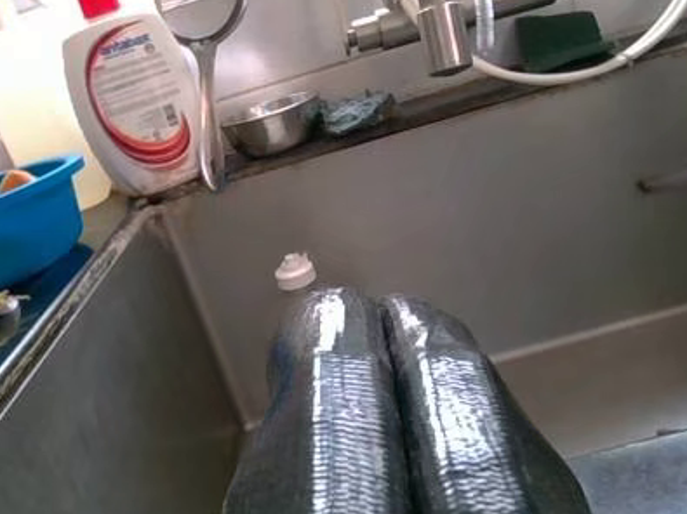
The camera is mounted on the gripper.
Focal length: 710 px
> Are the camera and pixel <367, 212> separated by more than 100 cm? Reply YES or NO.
NO.
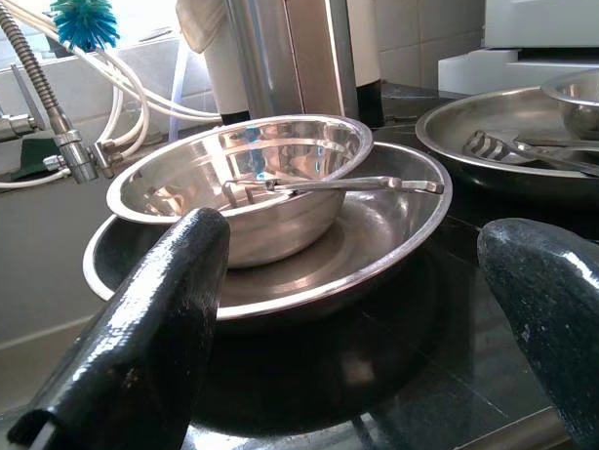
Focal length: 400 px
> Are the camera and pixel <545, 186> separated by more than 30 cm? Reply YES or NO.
NO.
